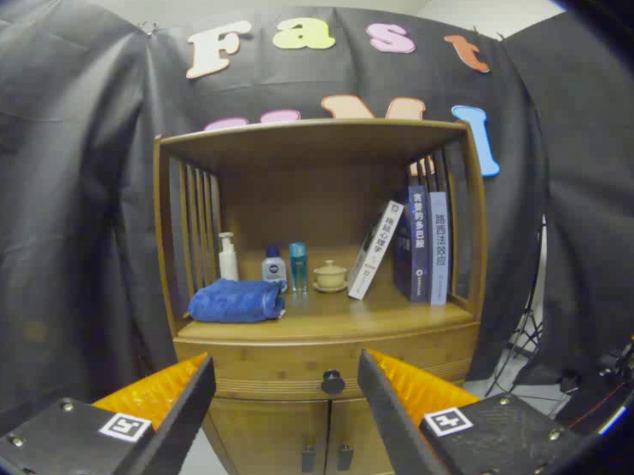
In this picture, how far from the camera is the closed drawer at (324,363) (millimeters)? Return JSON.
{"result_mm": 428}
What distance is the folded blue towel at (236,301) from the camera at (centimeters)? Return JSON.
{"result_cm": 49.8}
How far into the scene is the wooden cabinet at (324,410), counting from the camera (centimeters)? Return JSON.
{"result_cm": 44.8}
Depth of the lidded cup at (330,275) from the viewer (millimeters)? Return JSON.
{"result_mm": 707}
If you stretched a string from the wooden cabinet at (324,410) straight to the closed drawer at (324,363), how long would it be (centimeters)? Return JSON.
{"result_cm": 14.4}
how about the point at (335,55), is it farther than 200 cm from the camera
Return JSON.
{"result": false}
